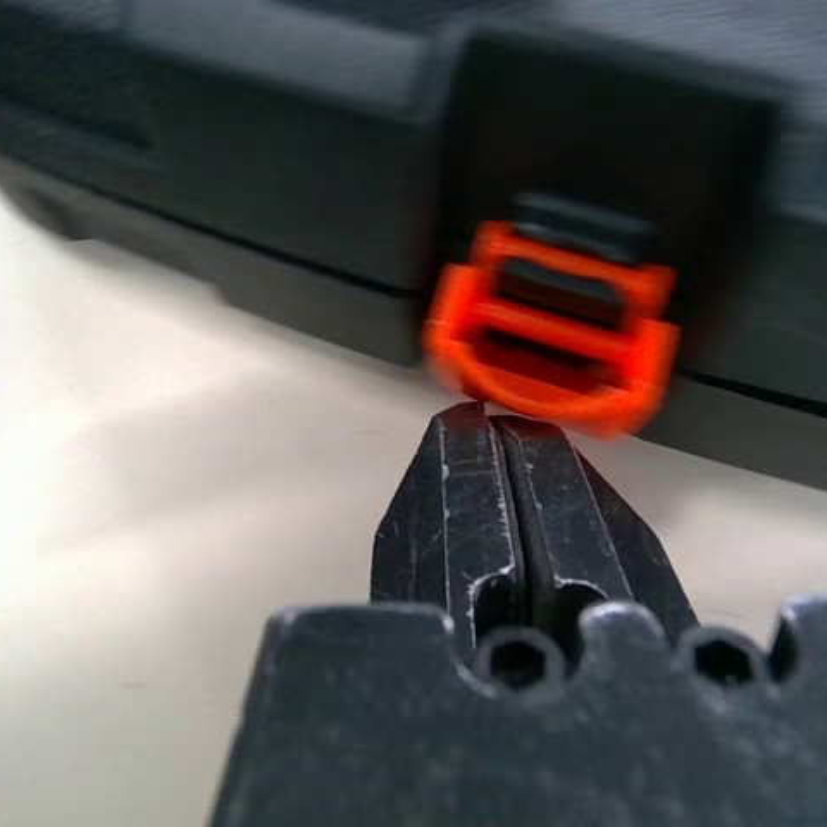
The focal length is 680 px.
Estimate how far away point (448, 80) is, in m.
0.07
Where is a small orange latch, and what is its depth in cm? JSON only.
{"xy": [555, 333], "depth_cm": 8.2}
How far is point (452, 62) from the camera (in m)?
0.07
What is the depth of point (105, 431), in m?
0.12
